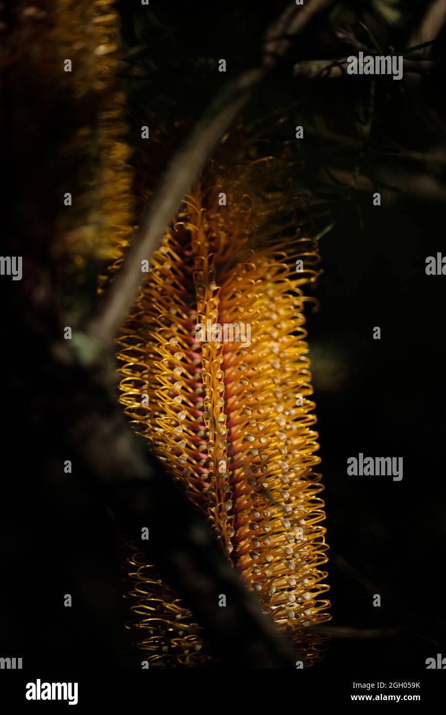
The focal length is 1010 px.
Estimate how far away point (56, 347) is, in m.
0.260
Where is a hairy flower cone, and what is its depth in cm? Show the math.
Position in the image: (229, 412)
Edges: (204, 662), (215, 179)
Apparent size = √((215 - 204)² + (662 - 179)²) = 483 px
Actual size ≈ 16.0 cm
Depth = focal length × actual size / apparent size = 1010 × 16.0 / 483 = 33.5 cm
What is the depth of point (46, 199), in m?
0.289
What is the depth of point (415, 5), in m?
0.377
